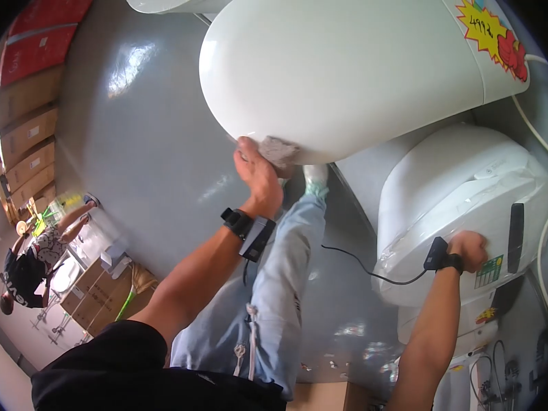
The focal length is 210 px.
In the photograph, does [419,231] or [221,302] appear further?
[221,302]

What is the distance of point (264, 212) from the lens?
0.37 meters

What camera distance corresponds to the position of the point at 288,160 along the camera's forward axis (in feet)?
1.17

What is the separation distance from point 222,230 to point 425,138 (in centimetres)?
80.0

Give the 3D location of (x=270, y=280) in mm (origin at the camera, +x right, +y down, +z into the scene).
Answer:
(-7, 182, 488)

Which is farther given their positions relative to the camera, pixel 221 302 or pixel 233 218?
pixel 221 302

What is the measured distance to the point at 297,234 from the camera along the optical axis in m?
0.59

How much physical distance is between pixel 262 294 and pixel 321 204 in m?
0.49

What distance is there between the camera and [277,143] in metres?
0.35

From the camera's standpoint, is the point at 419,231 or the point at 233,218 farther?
the point at 419,231

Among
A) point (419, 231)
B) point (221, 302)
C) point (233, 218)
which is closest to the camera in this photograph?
point (233, 218)

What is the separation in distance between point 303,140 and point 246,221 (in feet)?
0.57

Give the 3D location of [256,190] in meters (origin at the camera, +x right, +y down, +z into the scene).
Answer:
(-0.031, -0.026, 0.374)

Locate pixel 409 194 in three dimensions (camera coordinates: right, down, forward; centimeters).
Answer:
(38.1, -3.7, 50.4)

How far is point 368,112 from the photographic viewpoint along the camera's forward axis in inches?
12.22

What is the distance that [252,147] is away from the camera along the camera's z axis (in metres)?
0.38

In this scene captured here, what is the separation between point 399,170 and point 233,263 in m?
0.64

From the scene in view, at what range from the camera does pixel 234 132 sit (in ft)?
1.27

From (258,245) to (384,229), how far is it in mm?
465

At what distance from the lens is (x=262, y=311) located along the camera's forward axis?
0.45m

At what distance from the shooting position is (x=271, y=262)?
1.713 feet

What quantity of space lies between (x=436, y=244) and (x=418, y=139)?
0.49m

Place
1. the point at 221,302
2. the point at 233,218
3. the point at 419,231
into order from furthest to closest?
the point at 221,302, the point at 419,231, the point at 233,218
